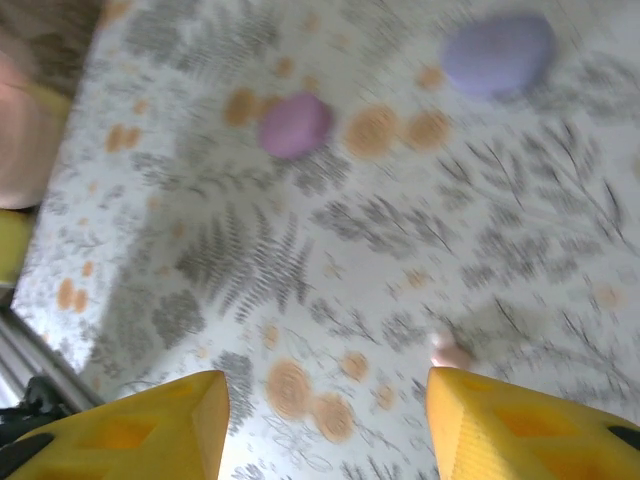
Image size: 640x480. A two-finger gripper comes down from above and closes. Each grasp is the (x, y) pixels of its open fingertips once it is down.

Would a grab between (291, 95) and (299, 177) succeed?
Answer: Yes

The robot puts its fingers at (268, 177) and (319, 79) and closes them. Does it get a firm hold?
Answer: Yes

